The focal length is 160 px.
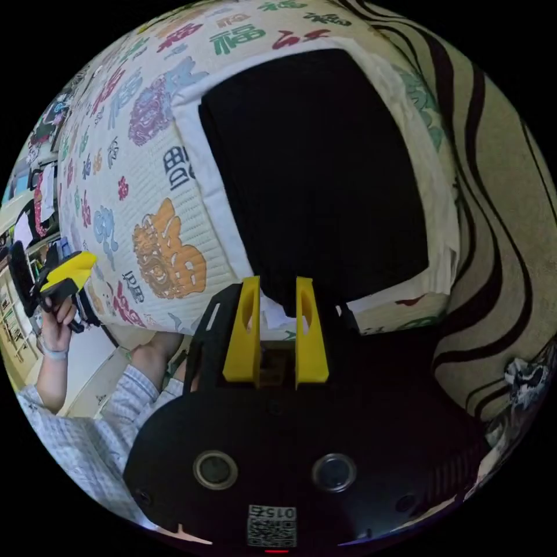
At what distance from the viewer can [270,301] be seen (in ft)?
0.430

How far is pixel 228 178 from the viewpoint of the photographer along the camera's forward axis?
9.4cm

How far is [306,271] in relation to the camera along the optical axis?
0.371 feet

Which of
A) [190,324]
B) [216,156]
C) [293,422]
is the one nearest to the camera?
[293,422]

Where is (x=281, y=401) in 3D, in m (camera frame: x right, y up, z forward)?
(0.000, -0.039, 0.047)

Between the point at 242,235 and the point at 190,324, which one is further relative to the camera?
the point at 190,324

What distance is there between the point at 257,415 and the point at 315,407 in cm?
1.9

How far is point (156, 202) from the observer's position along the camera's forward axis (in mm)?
112

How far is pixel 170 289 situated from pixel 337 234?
166mm

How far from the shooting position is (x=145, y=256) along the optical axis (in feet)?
0.465

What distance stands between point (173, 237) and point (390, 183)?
17.1cm

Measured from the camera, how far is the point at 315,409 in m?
0.044

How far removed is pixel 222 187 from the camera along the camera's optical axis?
0.098 m

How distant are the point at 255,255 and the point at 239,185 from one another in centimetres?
5.0

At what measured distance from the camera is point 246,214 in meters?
0.104

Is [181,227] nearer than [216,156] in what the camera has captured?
No

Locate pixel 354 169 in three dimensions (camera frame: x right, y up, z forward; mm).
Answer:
(45, 69, 79)

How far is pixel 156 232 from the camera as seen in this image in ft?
0.411

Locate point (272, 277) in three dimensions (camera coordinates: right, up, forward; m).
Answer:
(-0.006, 0.005, 0.120)

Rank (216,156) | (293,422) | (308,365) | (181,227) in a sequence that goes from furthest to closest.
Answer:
(181,227) > (216,156) > (308,365) > (293,422)

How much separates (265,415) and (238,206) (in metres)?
0.115

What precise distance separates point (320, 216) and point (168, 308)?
7.33 inches
